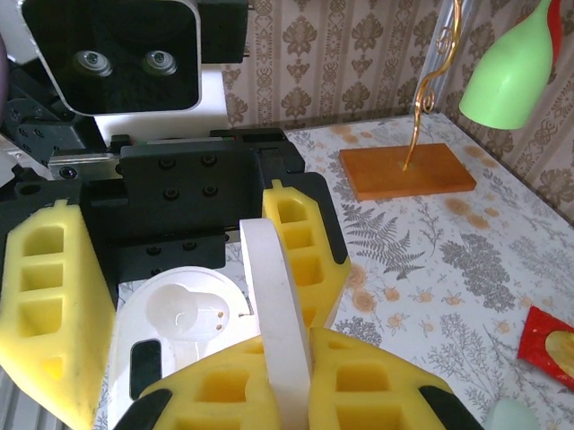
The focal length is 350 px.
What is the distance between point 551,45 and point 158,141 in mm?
435

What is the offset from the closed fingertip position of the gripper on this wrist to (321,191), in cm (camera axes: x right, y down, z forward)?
(1.1, -4.4, 3.9)

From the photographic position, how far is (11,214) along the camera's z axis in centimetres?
10.2

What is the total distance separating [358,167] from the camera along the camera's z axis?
2.004ft

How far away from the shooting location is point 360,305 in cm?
43.9

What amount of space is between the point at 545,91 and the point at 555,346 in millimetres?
420

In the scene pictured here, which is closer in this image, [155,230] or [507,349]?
[155,230]

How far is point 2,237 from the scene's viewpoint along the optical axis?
0.317 ft

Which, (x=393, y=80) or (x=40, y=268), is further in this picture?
(x=393, y=80)

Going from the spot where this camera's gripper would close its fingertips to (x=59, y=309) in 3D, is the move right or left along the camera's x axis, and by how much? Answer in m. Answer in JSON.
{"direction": "left", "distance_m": 0.063}

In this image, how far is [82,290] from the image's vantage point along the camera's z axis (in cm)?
9.8

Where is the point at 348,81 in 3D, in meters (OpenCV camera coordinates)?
(0.129, -0.292, 0.763)

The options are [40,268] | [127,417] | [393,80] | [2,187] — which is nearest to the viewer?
[127,417]

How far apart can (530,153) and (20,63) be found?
72.5 cm

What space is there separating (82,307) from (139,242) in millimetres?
52

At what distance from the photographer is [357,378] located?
0.072 meters

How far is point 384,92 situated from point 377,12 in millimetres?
179

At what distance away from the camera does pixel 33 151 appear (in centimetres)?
23.1

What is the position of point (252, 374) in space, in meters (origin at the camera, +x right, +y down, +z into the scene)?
(-0.007, 0.032, 0.069)

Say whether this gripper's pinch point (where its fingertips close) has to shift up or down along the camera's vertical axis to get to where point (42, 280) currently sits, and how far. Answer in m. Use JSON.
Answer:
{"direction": "up", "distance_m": 0.017}

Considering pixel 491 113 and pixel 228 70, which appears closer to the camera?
pixel 491 113

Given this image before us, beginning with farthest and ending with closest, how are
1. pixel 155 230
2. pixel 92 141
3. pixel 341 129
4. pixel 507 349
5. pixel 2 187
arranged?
pixel 341 129, pixel 507 349, pixel 2 187, pixel 92 141, pixel 155 230

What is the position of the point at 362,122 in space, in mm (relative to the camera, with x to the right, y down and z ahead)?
(157, -199, 751)

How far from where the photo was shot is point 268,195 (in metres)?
0.127

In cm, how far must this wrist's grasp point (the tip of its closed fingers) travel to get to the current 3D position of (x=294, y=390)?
3.1

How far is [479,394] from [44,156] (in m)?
0.454

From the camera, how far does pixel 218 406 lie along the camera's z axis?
0.059 m
